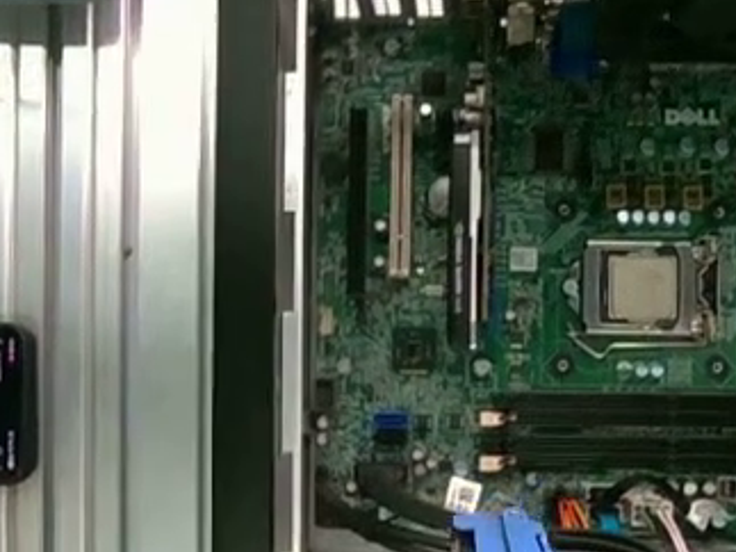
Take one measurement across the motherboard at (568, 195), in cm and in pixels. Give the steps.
Physical size ~ 22.3 cm
Edge pixels: (563, 488), (572, 7)
Apparent size = sqrt((572 - 563)**2 + (488 - 7)**2) = 481 px
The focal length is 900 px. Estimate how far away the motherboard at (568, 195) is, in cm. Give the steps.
Depth = focal length * physical size / apparent size = 900 * 22.3 / 481 = 41.7 cm
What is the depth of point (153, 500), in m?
0.46
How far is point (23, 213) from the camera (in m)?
0.46
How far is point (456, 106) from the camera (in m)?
0.43
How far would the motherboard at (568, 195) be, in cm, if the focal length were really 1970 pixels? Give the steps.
Depth = focal length * physical size / apparent size = 1970 * 22.3 / 481 = 91.3 cm
